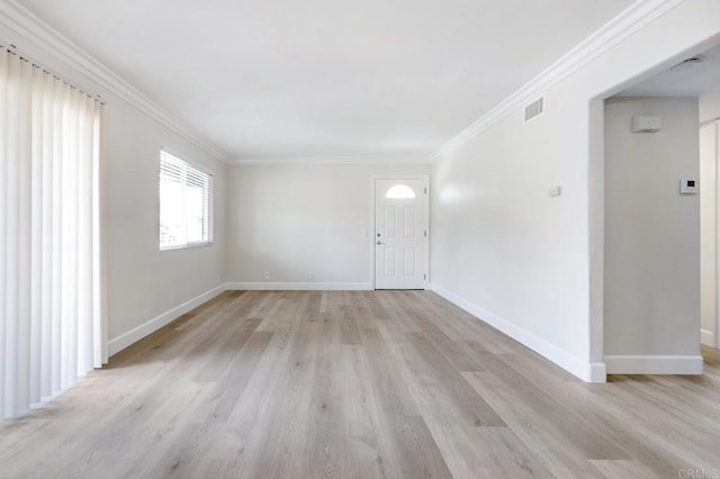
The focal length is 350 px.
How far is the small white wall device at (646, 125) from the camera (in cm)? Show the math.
Opposite edges: (631, 124), (662, 124)
Actual span ≈ 25.3 cm
Apparent span = 662 - 631 = 31 px
Depth = focal length · actual span / apparent span = 350 · 25.3 / 31 = 285.6 cm
